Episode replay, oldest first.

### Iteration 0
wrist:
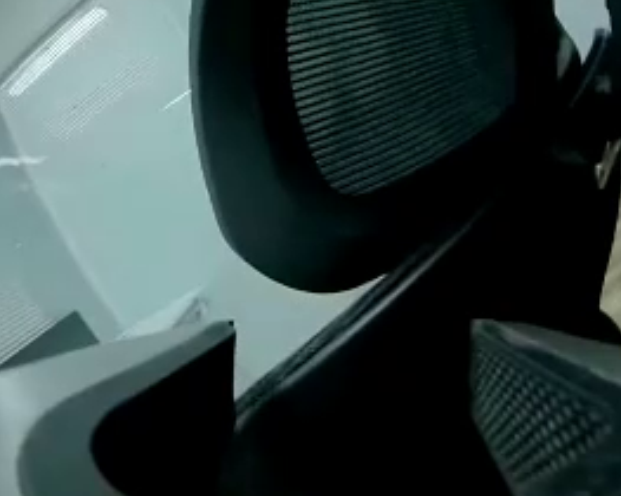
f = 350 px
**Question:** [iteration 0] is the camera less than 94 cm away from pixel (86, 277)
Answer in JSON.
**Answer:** {"result": false}


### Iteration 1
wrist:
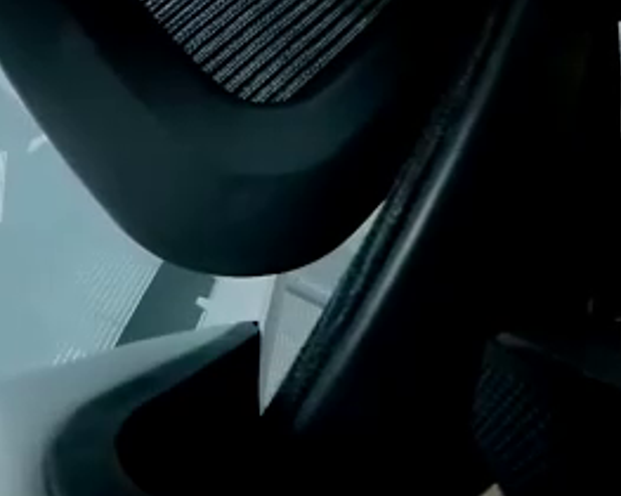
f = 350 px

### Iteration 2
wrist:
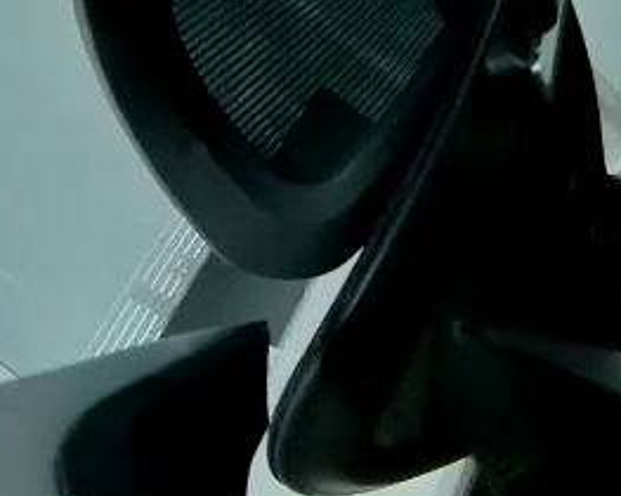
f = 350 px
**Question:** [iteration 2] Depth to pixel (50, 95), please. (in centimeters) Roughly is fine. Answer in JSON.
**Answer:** {"result_cm": 74}

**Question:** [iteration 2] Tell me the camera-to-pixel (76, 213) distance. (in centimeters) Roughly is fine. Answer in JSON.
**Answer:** {"result_cm": 76}

